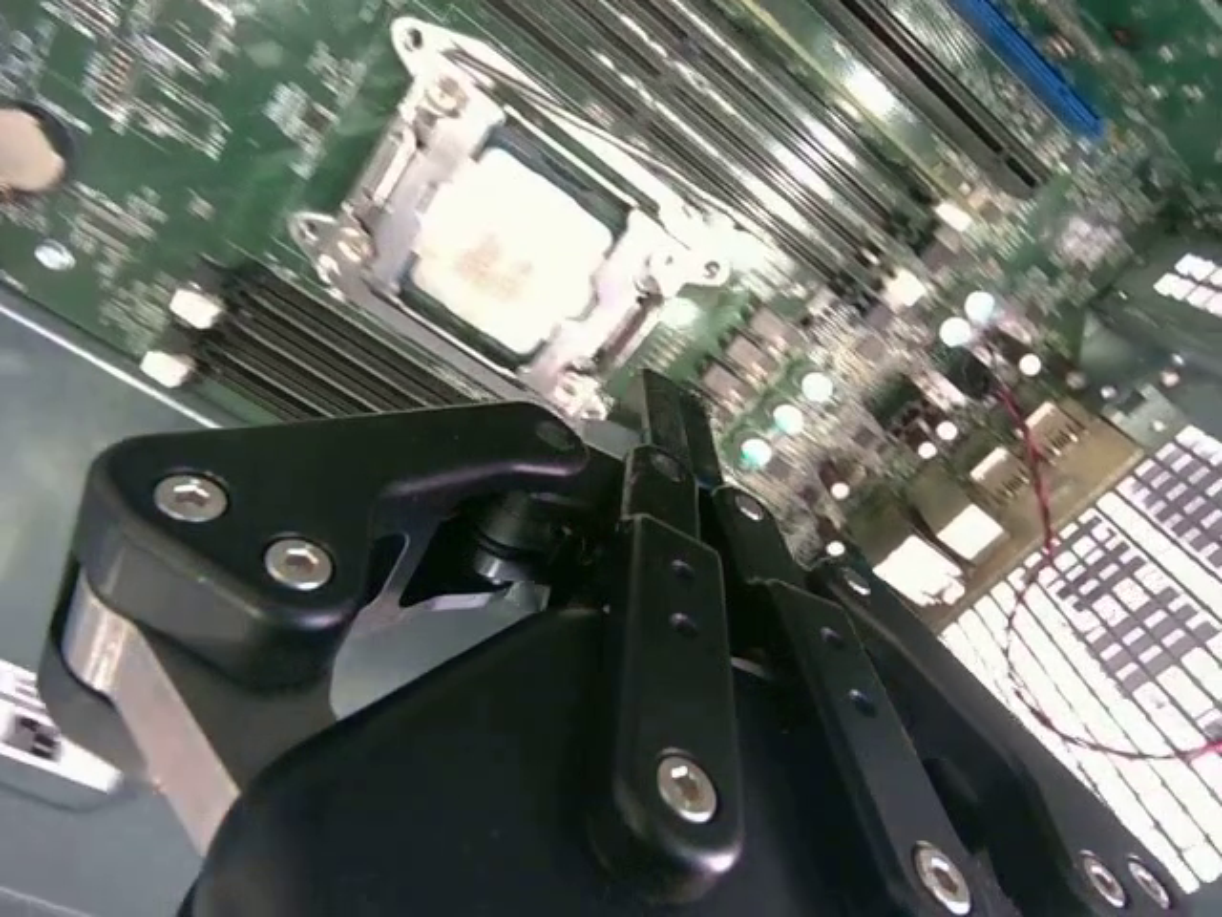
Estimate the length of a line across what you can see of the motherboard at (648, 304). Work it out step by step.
Actual span ≈ 30.5 cm
Edges: (41, 304), (1096, 304)
Apparent span = 1096 - 41 = 1055 px
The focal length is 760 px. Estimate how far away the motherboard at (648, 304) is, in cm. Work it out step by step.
Distance from the camera = focal length × actual span / apparent span = 760 × 30.5 / 1055 = 22.0 cm
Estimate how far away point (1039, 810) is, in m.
0.083
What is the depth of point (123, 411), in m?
0.210
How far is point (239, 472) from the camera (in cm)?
7.7
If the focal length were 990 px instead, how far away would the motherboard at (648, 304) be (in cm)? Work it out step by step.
Distance from the camera = focal length × actual span / apparent span = 990 × 30.5 / 1055 = 28.6 cm
